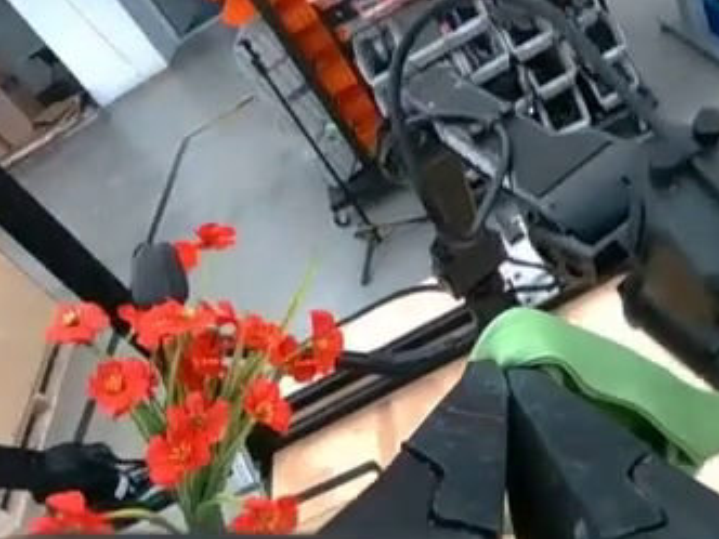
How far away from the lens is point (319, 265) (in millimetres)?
2953

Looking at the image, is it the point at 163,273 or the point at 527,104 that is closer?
the point at 163,273

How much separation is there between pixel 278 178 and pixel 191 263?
3397mm

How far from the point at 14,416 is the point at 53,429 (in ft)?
0.584

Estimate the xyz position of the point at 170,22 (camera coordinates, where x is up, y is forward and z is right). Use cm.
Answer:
(200.3, 582.0, -151.9)

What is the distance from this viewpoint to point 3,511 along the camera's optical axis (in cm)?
290.8

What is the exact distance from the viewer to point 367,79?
2.439 m

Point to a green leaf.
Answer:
(600, 379)

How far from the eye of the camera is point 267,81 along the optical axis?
9.020ft

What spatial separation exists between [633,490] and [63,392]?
377.9 centimetres

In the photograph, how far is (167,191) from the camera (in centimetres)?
450.6

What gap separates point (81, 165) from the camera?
5610mm

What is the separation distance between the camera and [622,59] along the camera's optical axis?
238.8 cm

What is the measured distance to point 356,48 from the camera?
7.836 feet

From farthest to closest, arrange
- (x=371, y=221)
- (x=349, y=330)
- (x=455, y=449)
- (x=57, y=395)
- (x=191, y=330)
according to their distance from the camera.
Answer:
(x=57, y=395) → (x=371, y=221) → (x=349, y=330) → (x=191, y=330) → (x=455, y=449)

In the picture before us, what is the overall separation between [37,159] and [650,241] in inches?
255.39

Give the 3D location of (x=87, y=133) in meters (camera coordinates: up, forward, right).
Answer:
(1.119, 5.950, -2.208)

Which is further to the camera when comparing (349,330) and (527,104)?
(527,104)
